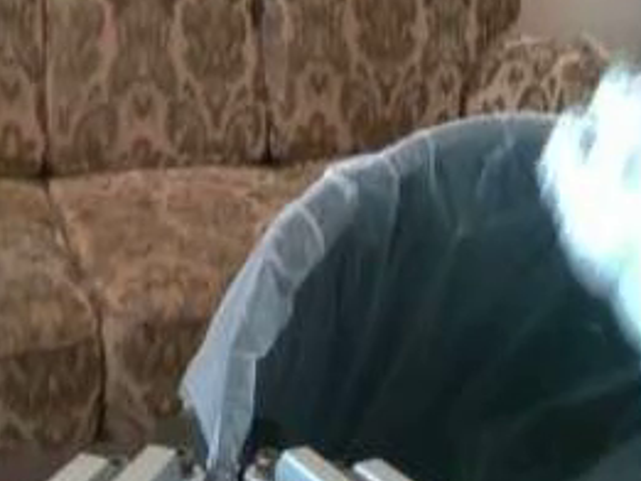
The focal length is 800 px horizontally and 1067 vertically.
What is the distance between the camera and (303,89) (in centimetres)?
194.1

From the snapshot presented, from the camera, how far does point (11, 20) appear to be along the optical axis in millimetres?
1619

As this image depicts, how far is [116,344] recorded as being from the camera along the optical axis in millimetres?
1237

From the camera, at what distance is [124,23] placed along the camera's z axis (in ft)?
5.697

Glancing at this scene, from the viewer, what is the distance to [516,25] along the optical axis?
2.220 metres

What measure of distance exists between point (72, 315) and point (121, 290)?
9.1 cm

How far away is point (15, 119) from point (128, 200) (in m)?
0.307

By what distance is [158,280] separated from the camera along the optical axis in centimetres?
131.3

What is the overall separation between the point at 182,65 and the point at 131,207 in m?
0.371

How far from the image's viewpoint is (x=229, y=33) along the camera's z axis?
186.3cm

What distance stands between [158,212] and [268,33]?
0.542 metres

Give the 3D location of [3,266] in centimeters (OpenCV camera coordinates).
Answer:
(-52.4, 3.3, 125.6)

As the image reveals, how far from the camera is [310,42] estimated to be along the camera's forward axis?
6.363 ft

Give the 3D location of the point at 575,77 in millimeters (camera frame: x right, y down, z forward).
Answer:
(578, -290, 1974)

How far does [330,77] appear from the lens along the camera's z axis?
77.33 inches

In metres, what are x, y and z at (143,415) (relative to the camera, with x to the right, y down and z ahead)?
(-0.287, 0.211, 1.270)
